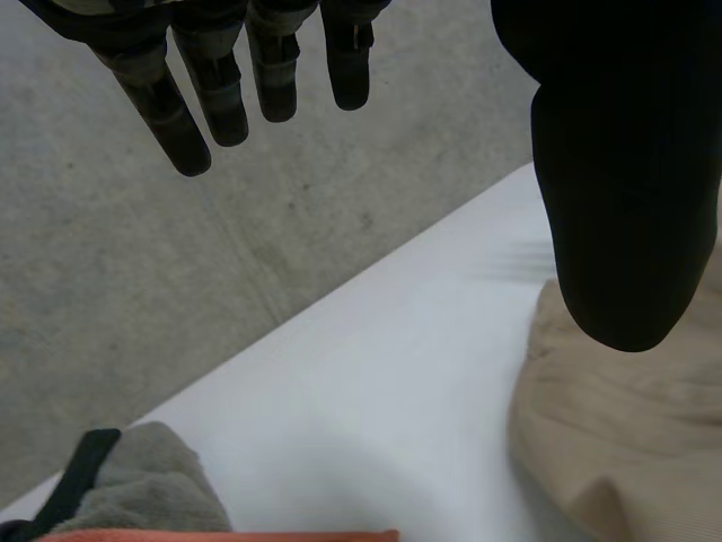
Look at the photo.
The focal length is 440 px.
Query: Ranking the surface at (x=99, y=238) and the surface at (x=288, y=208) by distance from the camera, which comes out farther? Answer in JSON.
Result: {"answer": "surface at (x=288, y=208)"}
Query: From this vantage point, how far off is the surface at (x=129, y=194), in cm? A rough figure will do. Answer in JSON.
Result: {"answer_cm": 57}
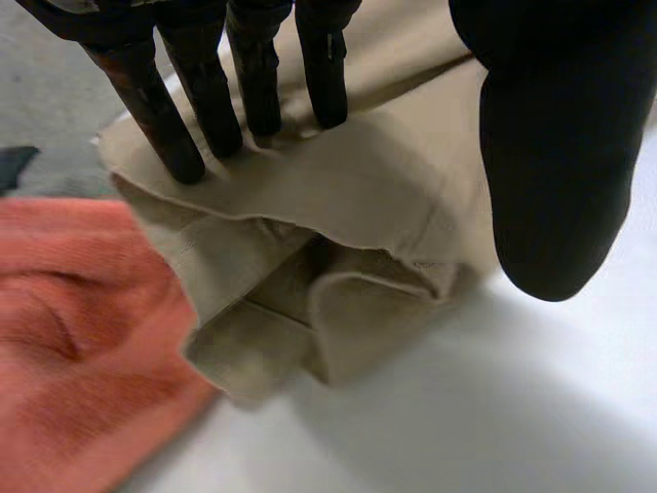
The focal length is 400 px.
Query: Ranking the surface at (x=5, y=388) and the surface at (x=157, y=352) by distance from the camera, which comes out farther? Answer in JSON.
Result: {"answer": "surface at (x=157, y=352)"}
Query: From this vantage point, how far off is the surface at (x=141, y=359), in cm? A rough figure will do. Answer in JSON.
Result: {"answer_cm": 18}
